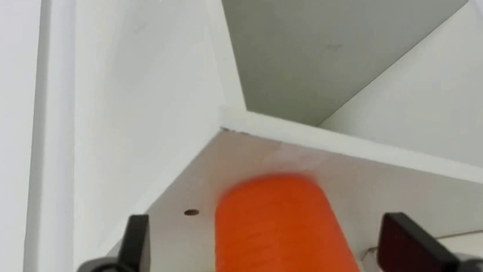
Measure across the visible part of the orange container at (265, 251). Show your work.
True span ≈ 5.9 cm
Edge pixels: (216, 253), (348, 248)
Span in the image = √((348 − 216)² + (253 − 248)²) = 132 px
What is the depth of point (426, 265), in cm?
12.9
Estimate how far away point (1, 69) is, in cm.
53.9
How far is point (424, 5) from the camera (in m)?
0.460
